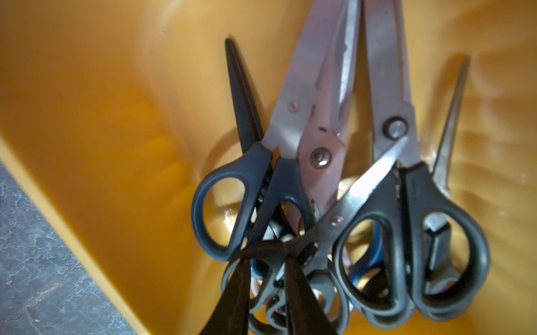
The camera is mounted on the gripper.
Is the claim 'the shallow yellow plastic storage box at pixel (110,151) is not on the left side of the photo' correct? -> no
Is the claim 'the black-handled steel scissors at pixel (386,202) is not on the left side of the photo' correct? -> yes
After a vertical flip of this frame, where would the shallow yellow plastic storage box at pixel (110,151) appear: right or left? -> left
